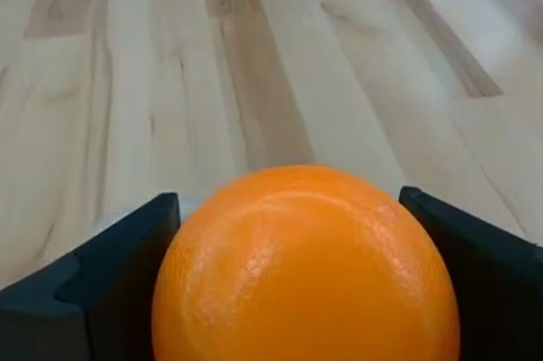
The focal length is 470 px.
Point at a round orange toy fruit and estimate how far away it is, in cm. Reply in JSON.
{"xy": [306, 301], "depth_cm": 6.7}
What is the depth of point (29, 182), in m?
0.244
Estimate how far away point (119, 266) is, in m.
0.070
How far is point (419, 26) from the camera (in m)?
0.346
